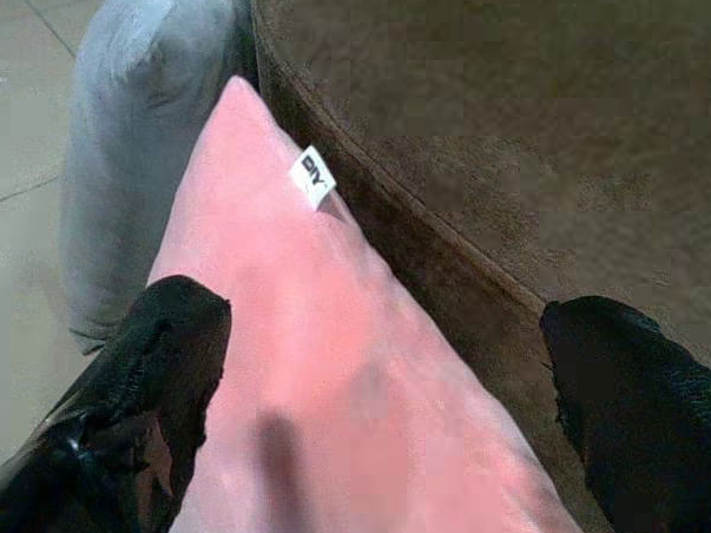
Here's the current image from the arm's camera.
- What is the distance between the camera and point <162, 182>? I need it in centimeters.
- 33.8 cm.
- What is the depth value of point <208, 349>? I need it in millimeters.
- That's 86 mm.
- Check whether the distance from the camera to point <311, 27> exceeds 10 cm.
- yes
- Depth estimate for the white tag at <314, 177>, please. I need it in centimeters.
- It's roughly 20.7 cm from the lens.
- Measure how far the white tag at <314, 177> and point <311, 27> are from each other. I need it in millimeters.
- About 87 mm apart.
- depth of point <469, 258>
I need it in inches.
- Estimated at 7.1 in.
